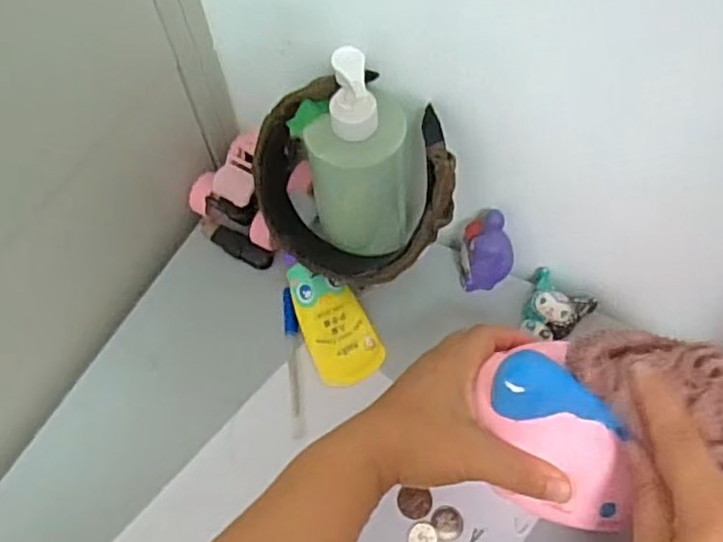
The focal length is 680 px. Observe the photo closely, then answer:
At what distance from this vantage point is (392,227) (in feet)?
1.700

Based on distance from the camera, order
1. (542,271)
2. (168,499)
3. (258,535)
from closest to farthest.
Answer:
(258,535) < (168,499) < (542,271)

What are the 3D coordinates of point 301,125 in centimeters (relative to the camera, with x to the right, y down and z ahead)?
(-4.0, -9.6, 44.5)

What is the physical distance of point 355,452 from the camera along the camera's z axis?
36.2cm

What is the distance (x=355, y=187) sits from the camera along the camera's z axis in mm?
459

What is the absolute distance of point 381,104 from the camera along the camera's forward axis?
17.48 inches

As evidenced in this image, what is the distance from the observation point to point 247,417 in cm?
50.5

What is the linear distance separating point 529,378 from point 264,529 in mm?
156

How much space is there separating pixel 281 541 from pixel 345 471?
0.048m

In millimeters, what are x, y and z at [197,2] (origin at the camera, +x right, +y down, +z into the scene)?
(-115, -188, 467)

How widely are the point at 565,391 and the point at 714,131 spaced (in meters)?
0.210

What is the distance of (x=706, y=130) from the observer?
0.438 metres

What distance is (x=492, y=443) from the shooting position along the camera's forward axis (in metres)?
0.377

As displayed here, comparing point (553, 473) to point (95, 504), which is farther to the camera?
point (95, 504)

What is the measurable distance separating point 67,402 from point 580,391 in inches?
14.77

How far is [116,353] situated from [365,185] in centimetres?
24.0

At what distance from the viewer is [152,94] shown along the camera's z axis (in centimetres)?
47.3

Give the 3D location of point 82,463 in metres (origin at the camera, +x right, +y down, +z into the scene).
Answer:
(-0.207, 0.142, 0.515)

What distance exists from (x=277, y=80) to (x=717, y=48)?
336 millimetres

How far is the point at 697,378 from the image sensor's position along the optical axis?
339mm

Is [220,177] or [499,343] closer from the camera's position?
[499,343]

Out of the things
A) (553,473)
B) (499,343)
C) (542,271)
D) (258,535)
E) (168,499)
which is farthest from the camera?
(542,271)

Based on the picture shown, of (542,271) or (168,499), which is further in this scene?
(542,271)
